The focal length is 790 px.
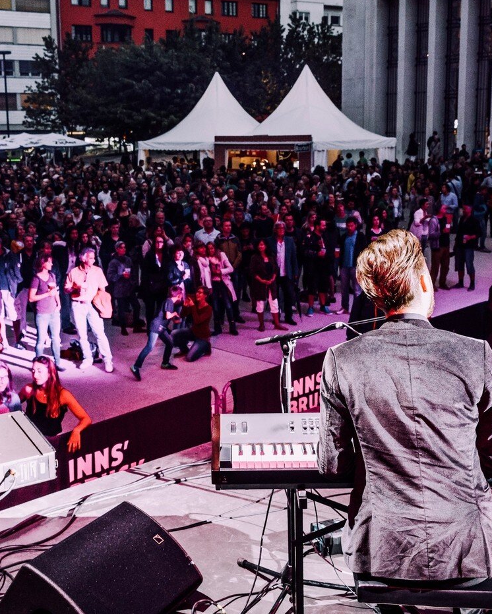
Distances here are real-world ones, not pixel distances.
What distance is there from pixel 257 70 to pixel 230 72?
2376 millimetres

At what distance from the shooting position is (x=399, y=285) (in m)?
2.59

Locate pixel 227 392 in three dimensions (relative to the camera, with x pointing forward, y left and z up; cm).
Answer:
(659, 15, -71)

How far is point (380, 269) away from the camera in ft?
8.54

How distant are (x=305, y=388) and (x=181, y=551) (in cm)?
285

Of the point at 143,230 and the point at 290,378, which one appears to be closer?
the point at 290,378

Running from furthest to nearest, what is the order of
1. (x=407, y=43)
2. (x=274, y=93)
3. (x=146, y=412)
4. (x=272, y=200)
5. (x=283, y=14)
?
(x=283, y=14), (x=274, y=93), (x=407, y=43), (x=272, y=200), (x=146, y=412)

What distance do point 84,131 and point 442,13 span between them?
71.3 feet

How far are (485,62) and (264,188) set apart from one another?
67.1ft

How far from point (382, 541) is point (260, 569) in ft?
6.49

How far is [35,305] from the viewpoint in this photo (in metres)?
9.41

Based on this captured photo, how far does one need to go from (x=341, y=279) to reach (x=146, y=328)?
290 centimetres

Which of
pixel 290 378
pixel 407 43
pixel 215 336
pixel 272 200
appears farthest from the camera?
pixel 407 43

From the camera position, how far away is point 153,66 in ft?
139

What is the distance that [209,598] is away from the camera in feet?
14.7

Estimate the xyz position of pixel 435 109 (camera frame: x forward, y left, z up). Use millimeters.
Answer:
(35016, -8509, 8900)

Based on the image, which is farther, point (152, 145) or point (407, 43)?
point (407, 43)

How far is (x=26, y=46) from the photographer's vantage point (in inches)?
2361

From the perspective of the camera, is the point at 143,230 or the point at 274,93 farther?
the point at 274,93

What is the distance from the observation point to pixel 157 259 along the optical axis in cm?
1036

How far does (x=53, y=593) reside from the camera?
371 centimetres

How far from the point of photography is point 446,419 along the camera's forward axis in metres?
2.51

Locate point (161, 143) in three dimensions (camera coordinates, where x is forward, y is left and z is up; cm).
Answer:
(2412, 257, 498)
